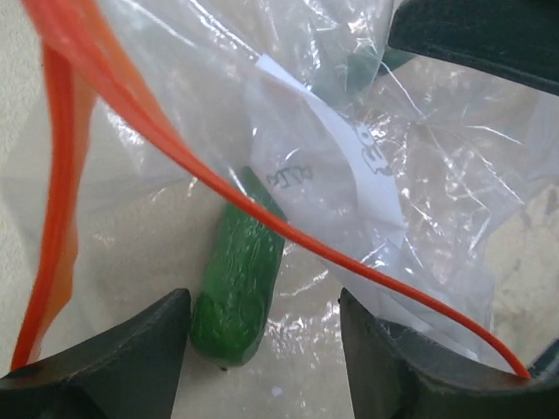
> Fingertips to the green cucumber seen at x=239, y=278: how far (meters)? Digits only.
0.012
